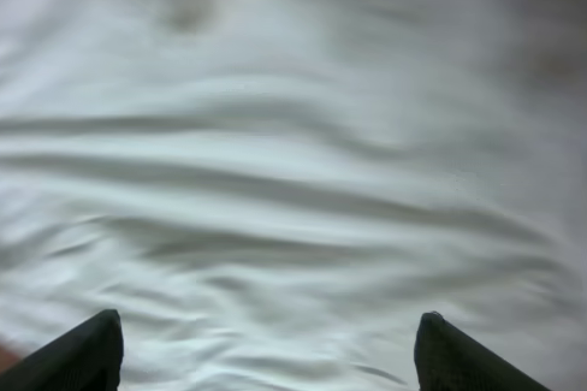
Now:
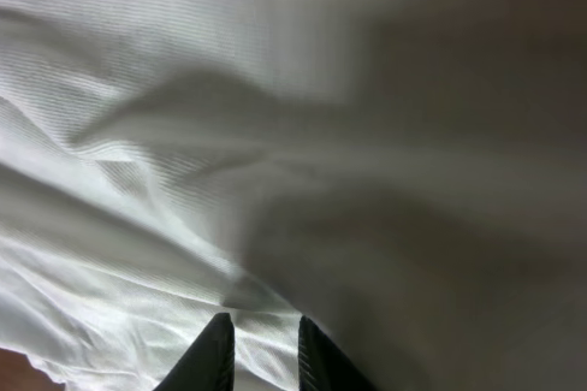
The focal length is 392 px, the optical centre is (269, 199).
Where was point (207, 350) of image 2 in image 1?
on the gripper
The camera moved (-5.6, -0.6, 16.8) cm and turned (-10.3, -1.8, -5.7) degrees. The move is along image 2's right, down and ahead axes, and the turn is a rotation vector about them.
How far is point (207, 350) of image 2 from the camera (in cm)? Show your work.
Same point in image 1: it moves with the camera, so can't triangulate
Estimated depth ≈ 7.2 cm
